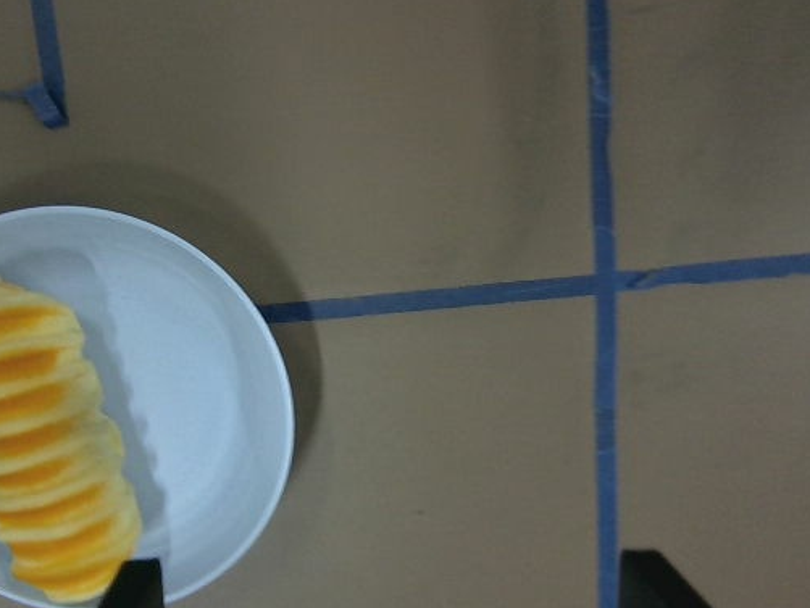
Is the plate located at <183, 350> within 5 centimetres of the gripper's line of approach? Answer yes or no. Answer: No.
The plate located at <183, 350>: still ahead of the fingertips after they advance 10 centimetres in the direction they face? Answer yes or no. Answer: Yes.
